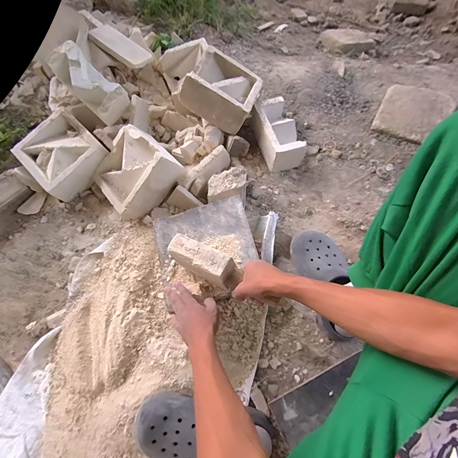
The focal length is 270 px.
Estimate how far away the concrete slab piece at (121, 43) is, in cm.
90.0
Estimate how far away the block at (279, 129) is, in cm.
82.4
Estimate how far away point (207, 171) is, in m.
0.76
